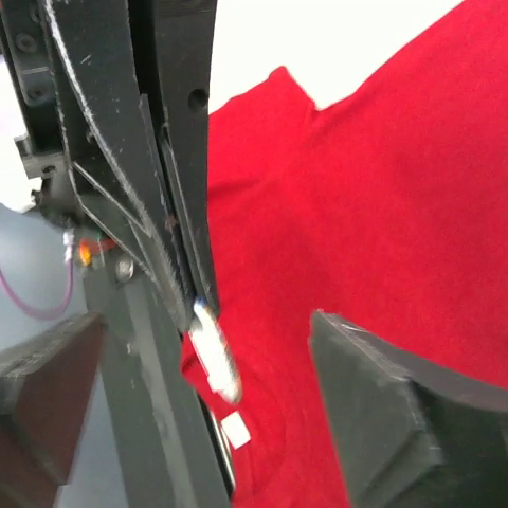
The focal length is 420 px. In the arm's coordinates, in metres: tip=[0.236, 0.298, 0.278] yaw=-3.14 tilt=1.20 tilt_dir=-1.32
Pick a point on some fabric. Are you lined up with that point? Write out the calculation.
Fabric: at (389, 209)
Where the gripper would land, going straight down: (205, 306)
Error right in the image ≈ 0.033 m
Error up in the image ≈ 0.121 m
Image right, in the arm's axes = (cos(yaw), sin(yaw)) = (cos(-3.14), sin(-3.14)) = (-1.000, -0.002)
Image up, in the arm's axes = (-sin(yaw), cos(yaw)) = (0.002, -1.000)
Move = error right * image right + error up * image up = 0.033 * (-1.000, -0.002) + 0.121 * (0.002, -1.000) = (-0.033, -0.121) m
Goal = tip + move = (0.236, 0.298) + (-0.033, -0.121) = (0.203, 0.177) m
Distance to move = sqrt((-0.033)^2 + (-0.121)^2) = 0.125 m
Lined up (within 0.02 m)? 0.125 >= 0.02, so no
